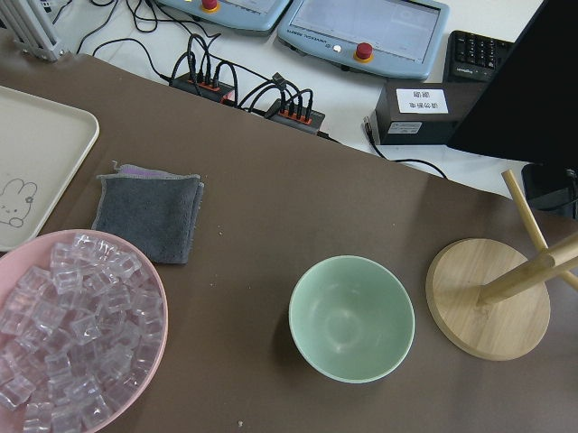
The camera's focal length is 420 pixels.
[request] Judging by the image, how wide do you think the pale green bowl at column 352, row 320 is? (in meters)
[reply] 0.133
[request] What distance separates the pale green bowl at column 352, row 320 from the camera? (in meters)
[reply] 0.485
